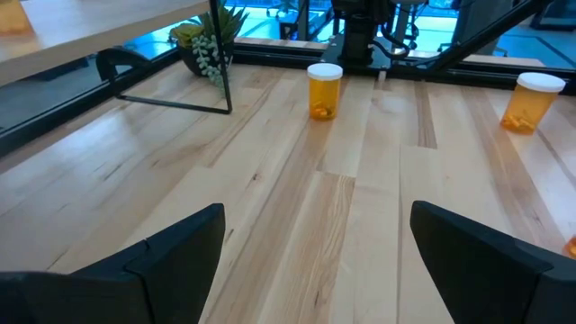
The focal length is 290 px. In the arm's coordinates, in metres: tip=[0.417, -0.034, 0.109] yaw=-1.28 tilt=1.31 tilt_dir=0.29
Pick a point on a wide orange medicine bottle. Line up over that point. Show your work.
Wide orange medicine bottle: at (325, 72)
Going straight down, the gripper lands: below the picture
Gap right in the picture ≈ 0.033 m
Gap up in the picture ≈ 0.294 m
Picture right, in the arm's axes = (cos(yaw), sin(yaw)) = (cos(-1.28), sin(-1.28)) = (0.287, -0.958)
Picture up, in the arm's axes = (-sin(yaw), cos(yaw)) = (0.958, 0.287)
Move = gap right × picture right + gap up × picture up = 0.033 × (0.287, -0.958) + 0.294 × (0.958, 0.287) = (0.291, 0.053) m
New position = tip + move = (0.417, -0.034) + (0.291, 0.053) = (0.708, 0.019) m
Length of the move = √(0.291² + 0.053²) = 0.296 m
Lined up before moving (within 0.02 m)? 0.296 ≥ 0.02, so no
